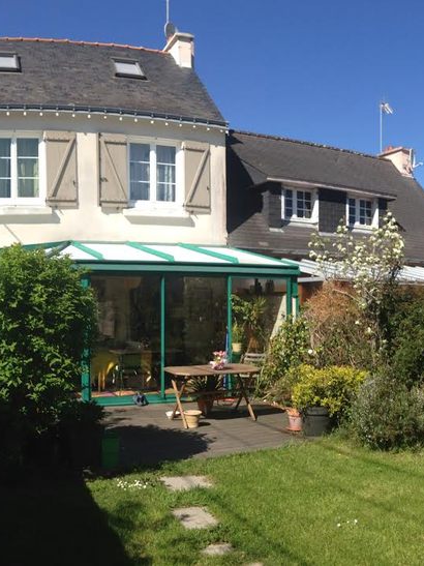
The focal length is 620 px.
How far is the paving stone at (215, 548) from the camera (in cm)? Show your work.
Edges: (201, 552), (232, 548)
Real span ≈ 24.9 cm
Apparent span = √((232 − 201)² + (552 − 548)²) = 31 px
Depth = focal length × real span ÷ apparent span = 620 × 24.9 ÷ 31 = 498.0 cm
